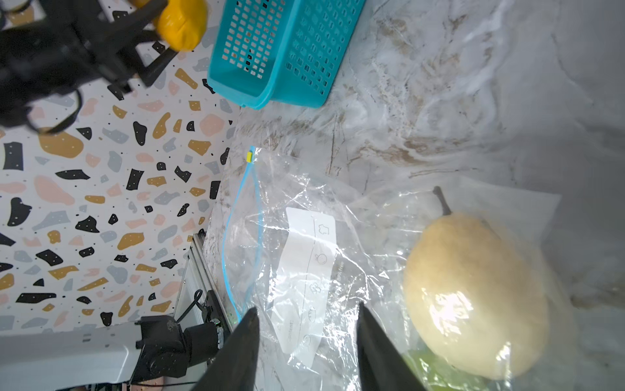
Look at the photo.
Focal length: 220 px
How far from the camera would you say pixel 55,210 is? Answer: Around 474 millimetres.
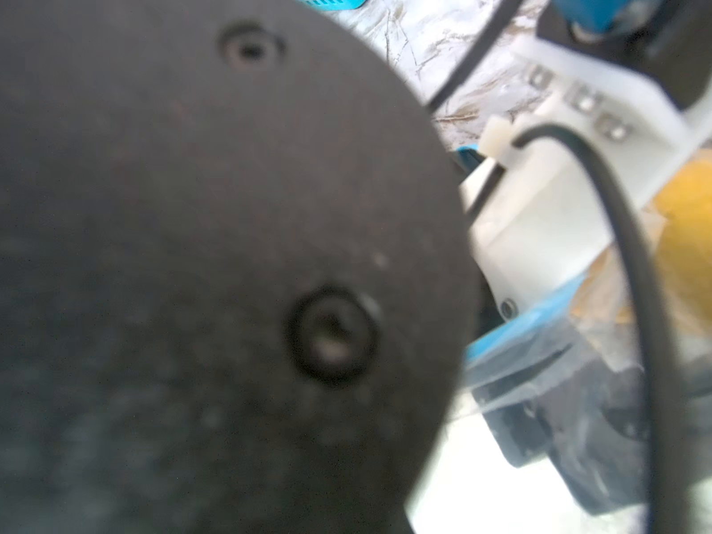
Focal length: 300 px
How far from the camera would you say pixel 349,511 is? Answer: Around 27 millimetres.
